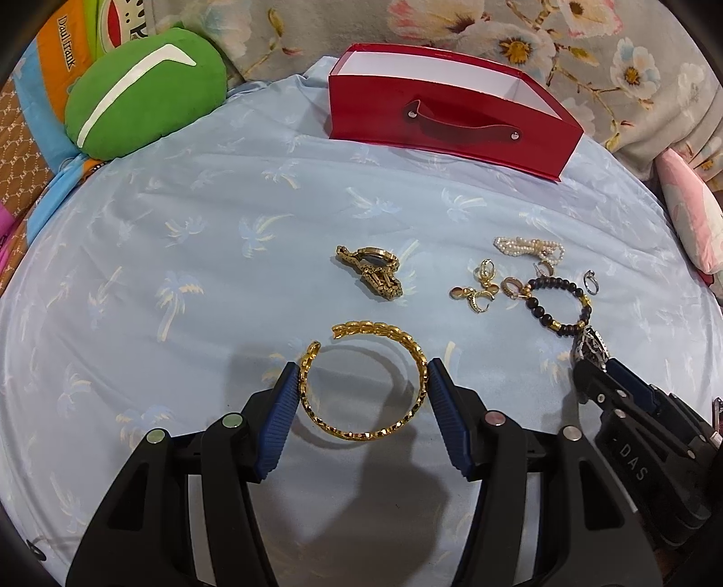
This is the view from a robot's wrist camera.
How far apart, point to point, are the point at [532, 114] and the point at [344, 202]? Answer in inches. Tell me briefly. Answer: The point at [344, 202] lies at a distance from the point at [532, 114] of about 9.9 in.
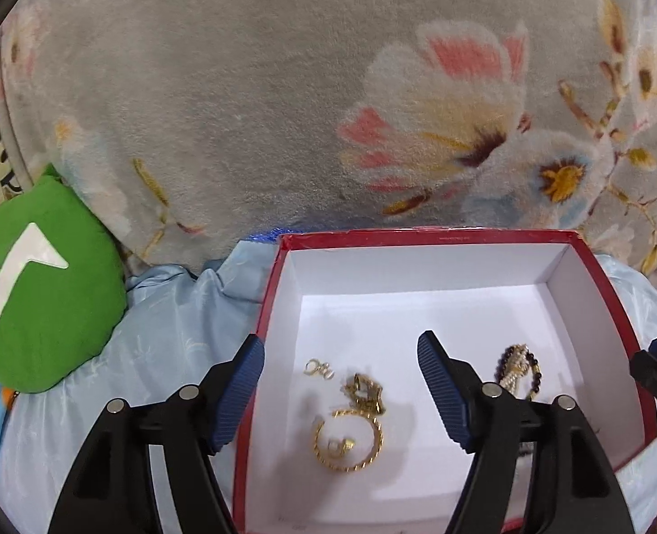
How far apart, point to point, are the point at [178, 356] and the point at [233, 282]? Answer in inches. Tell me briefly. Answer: The point at [233, 282] lies at a distance from the point at [178, 356] of about 4.3 in.
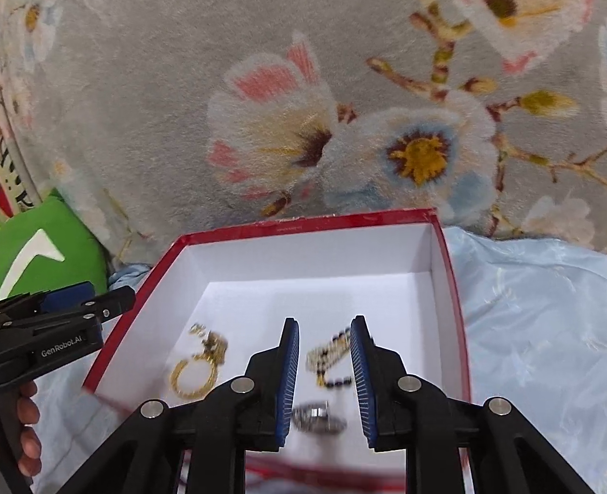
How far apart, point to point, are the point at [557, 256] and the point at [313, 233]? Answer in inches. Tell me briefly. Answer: The point at [313, 233] lies at a distance from the point at [557, 256] of about 12.9 in.
